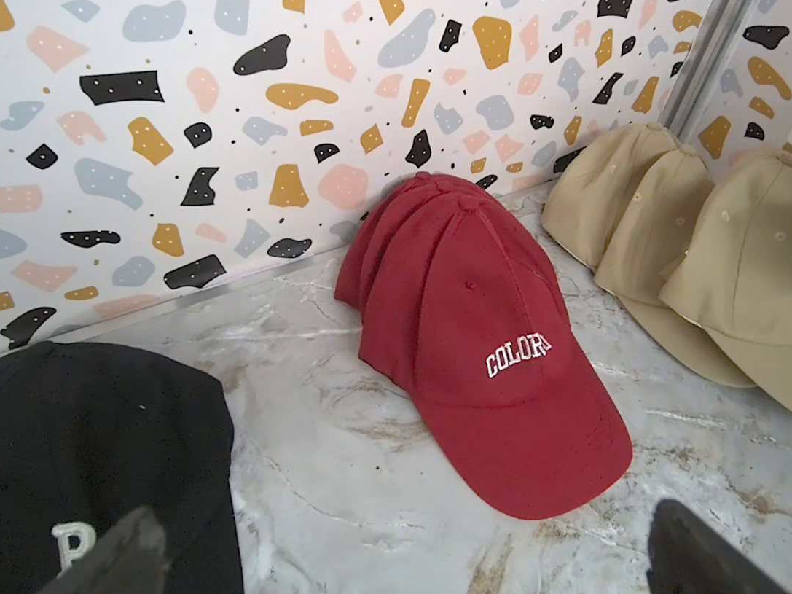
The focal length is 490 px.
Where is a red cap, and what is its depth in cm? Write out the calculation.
Location: (465, 323)
Endpoints: (425, 421), (563, 307)
Span in pixels = √((563 - 425)² + (421 - 307)²) = 179 px
True span ≈ 15.1 cm
Distance from the camera = focal length × true span / span in pixels = 490 × 15.1 / 179 = 41.3 cm
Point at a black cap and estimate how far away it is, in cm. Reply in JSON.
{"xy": [77, 433], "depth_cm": 29.3}
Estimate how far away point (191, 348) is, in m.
0.445
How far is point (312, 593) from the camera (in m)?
0.324
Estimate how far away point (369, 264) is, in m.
0.439
